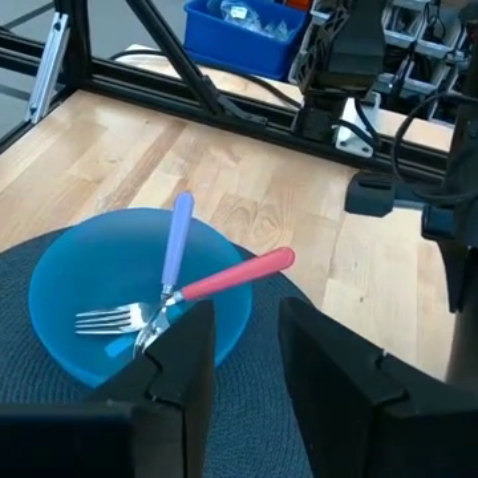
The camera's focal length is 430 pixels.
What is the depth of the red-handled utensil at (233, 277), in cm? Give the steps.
Actual size ≈ 10.0 cm
Edges: (180, 299), (294, 253)
Size in the image = √((294 − 180)² + (299 − 253)²) = 123 px
Depth = focal length × actual size ÷ size in the image = 430 × 10.0 ÷ 123 = 35.0 cm
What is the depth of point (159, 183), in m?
0.524
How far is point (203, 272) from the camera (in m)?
0.374
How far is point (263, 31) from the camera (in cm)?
222.7
